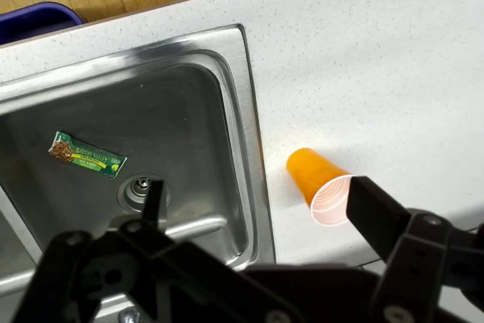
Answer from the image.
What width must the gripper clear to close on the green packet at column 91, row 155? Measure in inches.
1.9 in
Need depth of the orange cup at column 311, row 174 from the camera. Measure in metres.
0.529 m
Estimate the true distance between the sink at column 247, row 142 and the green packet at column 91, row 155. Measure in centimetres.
29.9 cm
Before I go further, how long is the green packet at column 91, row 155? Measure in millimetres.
134 mm
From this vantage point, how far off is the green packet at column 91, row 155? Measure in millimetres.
645 mm
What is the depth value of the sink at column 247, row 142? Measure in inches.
21.8 in
